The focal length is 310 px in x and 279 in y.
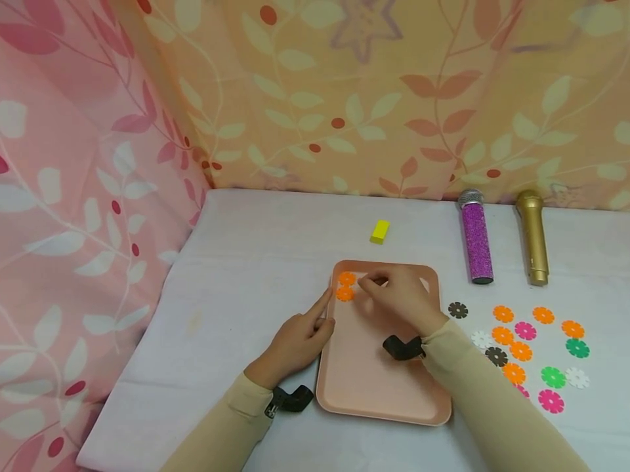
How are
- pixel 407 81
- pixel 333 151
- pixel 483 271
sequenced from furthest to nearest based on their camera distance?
pixel 333 151 → pixel 483 271 → pixel 407 81

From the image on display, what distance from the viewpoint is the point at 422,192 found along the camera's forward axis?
675 millimetres

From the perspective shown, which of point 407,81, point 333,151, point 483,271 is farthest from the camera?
point 333,151

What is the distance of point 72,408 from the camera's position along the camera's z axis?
44.2cm

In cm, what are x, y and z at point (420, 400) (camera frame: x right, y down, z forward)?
(15.5, 26.7, 44.6)

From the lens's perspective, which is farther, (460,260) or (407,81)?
(460,260)

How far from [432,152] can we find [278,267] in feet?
1.25

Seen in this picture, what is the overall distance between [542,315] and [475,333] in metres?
0.12

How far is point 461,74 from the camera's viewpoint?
0.44 meters

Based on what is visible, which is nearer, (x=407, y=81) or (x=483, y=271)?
(x=407, y=81)

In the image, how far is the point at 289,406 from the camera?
17.14 inches

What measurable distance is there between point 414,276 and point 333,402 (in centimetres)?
24.0

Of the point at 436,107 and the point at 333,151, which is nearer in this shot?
the point at 436,107

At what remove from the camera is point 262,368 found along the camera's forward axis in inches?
17.22

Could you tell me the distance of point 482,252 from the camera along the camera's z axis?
564 mm

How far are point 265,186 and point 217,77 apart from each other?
30.0 cm

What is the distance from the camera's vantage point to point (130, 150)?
49.2 centimetres

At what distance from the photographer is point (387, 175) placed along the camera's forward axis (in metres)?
0.66

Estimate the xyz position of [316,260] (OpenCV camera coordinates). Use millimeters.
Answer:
(4, 53, 612)

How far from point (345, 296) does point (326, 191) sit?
0.947ft

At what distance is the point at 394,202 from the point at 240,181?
1.214 feet

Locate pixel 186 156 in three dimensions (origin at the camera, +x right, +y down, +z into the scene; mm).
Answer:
(-262, -181, 636)

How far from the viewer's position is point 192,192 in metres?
0.65
